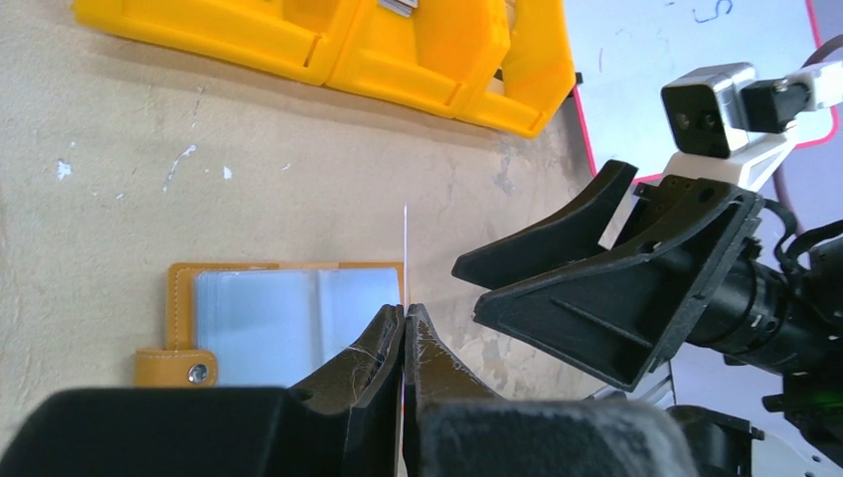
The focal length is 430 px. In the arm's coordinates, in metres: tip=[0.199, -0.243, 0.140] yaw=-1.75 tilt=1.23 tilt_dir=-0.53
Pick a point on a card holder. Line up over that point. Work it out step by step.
Card holder: pixel (177, 365)
Spot straight below the gripper: (262, 327)
Error right in the picture: about -0.041 m
Error up in the picture: about -0.019 m
Picture right, in the arm's axes = (cos(yaw), sin(yaw)) = (cos(-1.75), sin(-1.75)) = (-0.178, -0.984)
Picture up, in the arm's axes = (-sin(yaw), cos(yaw)) = (0.984, -0.178)
Move = error right * picture right + error up * picture up = -0.041 * (-0.178, -0.984) + (-0.019) * (0.984, -0.178) = (-0.011, 0.044) m
Target = tip + move = (0.199, -0.243) + (-0.011, 0.044) = (0.188, -0.199) m
Distance to move = sqrt((-0.011)^2 + 0.044^2) = 0.045 m
Lined up already (within 0.02 m)? 0.045 >= 0.02, so no
